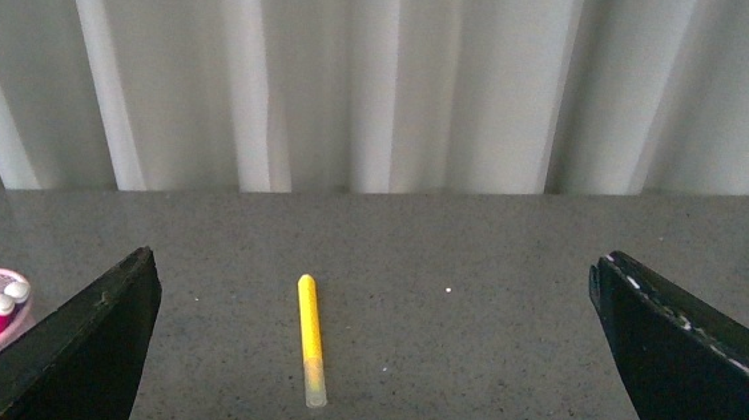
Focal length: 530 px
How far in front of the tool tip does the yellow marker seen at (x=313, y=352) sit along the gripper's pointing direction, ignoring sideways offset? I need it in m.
0.215

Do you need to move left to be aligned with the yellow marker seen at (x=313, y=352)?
yes

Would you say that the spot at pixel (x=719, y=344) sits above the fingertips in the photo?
no

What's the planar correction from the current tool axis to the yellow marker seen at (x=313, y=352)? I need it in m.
0.017 left and 0.294 down

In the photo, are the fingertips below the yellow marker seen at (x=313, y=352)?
no

